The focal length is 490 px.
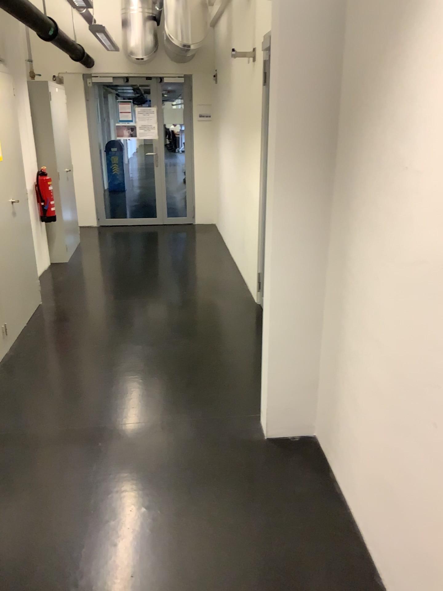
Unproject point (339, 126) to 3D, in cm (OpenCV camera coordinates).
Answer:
(49, -67, 203)

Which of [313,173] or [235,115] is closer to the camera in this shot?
[313,173]

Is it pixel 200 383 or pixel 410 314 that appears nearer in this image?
pixel 410 314

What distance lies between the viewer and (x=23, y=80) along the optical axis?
3.90 m

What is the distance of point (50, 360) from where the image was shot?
329 cm

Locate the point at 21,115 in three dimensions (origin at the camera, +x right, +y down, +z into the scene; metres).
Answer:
(-1.53, -1.33, 3.76)

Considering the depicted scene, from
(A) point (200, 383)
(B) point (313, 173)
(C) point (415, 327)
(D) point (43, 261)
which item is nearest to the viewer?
(C) point (415, 327)

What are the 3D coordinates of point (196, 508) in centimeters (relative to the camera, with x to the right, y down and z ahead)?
(-10, 92, 207)

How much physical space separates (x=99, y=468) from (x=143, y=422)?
396mm

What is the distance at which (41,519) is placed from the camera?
6.61ft

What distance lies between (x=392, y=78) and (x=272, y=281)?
0.99 m

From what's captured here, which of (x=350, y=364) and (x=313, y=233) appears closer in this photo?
(x=350, y=364)

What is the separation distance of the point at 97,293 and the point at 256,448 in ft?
8.54

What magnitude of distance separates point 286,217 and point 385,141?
0.61m

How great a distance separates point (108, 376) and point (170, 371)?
0.39m

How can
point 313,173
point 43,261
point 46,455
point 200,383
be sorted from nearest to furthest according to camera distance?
1. point 313,173
2. point 46,455
3. point 200,383
4. point 43,261

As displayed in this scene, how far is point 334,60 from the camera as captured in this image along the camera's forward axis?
6.39 feet

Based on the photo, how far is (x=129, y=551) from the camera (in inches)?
73.6

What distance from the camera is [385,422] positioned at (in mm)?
1680

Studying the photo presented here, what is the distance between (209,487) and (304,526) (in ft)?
1.45

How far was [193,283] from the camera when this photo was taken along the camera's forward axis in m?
4.78

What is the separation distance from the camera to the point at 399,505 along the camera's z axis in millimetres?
1589

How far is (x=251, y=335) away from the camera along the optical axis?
367 centimetres
